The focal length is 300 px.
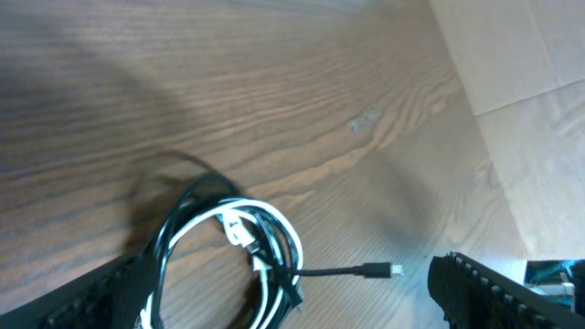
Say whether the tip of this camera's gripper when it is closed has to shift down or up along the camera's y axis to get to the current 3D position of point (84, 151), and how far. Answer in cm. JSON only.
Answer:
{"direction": "up", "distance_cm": 4.2}

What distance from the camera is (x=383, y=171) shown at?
15.19 inches

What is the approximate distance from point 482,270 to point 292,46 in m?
0.294

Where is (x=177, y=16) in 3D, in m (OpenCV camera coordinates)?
(-0.093, -0.117, 0.233)

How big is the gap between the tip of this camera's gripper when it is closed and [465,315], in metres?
0.050

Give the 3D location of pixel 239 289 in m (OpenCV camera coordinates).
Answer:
(-0.040, 0.090, 0.214)

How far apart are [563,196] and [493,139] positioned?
7.69 inches

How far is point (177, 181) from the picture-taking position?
0.666 feet

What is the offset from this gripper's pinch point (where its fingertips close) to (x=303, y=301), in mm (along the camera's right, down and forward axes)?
(8, 82, 155)

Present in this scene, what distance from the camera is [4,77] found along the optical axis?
154mm

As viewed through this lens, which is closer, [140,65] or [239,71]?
[140,65]

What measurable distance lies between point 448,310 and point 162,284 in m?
0.149

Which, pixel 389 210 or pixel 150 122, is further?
pixel 389 210

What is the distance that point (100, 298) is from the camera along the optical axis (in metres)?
0.071

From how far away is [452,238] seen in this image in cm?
47.8

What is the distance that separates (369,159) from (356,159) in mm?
27

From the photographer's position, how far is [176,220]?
0.564 ft

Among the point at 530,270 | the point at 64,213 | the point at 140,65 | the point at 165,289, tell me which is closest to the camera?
the point at 64,213

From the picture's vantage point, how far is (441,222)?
0.466 meters

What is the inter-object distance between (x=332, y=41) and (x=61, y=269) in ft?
1.154

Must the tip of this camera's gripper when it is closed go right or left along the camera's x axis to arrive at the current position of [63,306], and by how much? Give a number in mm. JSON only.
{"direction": "left", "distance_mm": 46}

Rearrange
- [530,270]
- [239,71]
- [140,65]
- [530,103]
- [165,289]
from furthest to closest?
[530,270], [530,103], [239,71], [140,65], [165,289]

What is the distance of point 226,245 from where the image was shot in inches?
8.49

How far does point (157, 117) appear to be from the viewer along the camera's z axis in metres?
0.204

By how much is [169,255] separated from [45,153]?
86 millimetres

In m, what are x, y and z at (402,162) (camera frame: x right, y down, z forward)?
(0.155, -0.004, 0.426)

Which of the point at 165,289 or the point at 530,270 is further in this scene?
the point at 530,270
